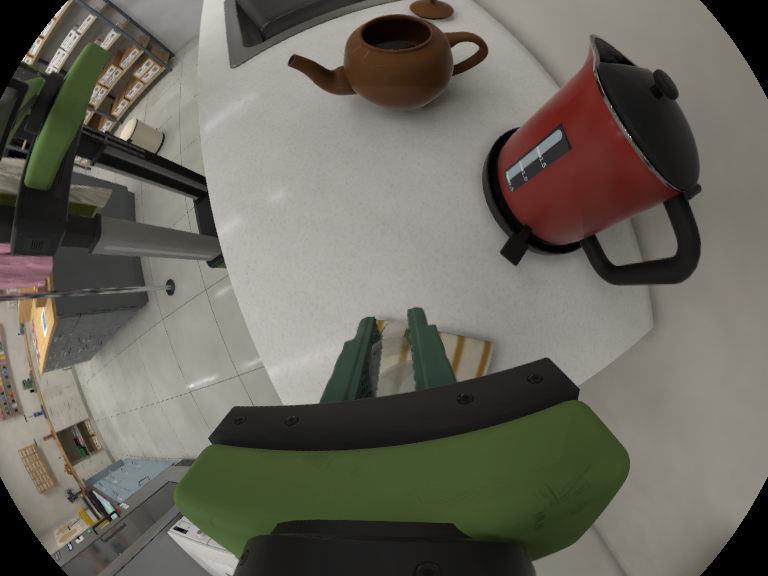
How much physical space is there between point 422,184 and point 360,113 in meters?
0.14

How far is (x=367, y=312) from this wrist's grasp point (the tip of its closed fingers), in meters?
0.14

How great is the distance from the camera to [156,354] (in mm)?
1415

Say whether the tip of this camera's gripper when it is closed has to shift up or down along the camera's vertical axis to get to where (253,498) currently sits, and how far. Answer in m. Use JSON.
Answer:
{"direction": "down", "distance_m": 0.018}

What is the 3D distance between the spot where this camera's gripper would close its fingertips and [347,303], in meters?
0.15

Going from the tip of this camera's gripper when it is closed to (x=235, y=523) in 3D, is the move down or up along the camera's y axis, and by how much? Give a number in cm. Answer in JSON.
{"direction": "down", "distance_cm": 2.2}

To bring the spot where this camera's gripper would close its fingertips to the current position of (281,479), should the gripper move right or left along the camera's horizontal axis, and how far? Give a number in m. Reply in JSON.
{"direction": "left", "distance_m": 0.031}

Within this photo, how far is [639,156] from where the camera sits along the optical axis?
0.285 feet

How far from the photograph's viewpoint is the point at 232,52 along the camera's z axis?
0.32m

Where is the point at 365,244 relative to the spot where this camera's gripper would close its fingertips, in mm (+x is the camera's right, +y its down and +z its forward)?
(-30, -82, 131)

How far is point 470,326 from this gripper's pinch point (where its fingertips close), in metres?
0.16

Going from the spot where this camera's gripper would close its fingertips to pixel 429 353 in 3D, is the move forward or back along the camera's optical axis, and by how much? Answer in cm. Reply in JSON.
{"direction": "back", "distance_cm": 7.2}

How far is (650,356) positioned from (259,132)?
2.616 feet

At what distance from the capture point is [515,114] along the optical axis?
286 millimetres

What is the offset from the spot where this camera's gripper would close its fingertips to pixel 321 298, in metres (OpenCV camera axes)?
(-0.087, -0.015, 0.139)

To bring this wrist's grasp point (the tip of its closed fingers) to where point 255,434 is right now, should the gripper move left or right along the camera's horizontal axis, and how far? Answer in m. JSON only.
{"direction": "left", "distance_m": 0.046}

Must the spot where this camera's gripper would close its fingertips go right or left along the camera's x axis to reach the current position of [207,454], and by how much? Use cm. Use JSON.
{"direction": "left", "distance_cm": 5.9}

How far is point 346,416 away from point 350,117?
372mm

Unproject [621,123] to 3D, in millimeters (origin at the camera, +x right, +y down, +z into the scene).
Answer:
(143, -99, 84)

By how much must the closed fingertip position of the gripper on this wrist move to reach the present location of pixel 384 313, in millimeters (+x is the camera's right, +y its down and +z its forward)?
(-7, 3, 132)
